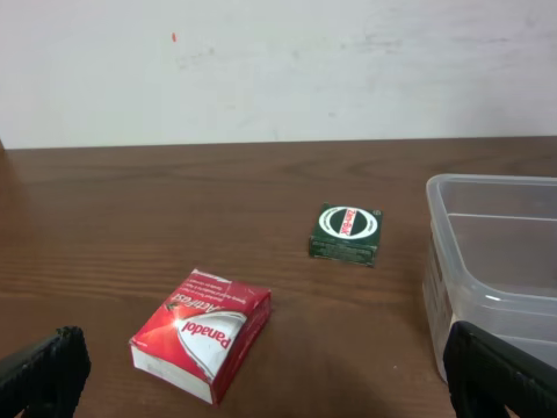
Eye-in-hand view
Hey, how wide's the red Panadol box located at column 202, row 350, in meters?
Looks like 0.072 m.
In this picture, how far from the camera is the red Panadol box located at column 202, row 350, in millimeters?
Its depth is about 247 mm.
